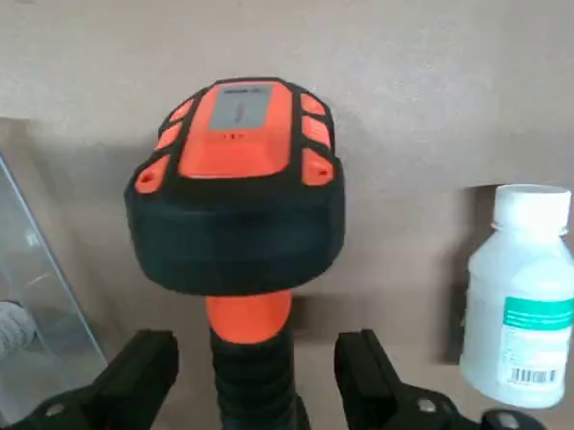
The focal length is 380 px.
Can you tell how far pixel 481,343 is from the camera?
~18 cm
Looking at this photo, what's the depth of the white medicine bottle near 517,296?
~16 cm
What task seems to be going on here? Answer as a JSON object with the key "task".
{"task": "grasping the orange and black handheld device by its handle"}
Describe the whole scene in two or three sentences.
An orange and black handheld device with a small grey panel and orange buttons on its head is in the middle, with its ribbed black handle between dark gripper fingers. To the right is a white bottle with a white cap and a green and white label. A clear plastic container is partly in view at the left, and the background is a plain brownish surface.
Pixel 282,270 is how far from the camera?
~9 cm
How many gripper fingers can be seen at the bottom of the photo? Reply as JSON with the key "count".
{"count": 2}
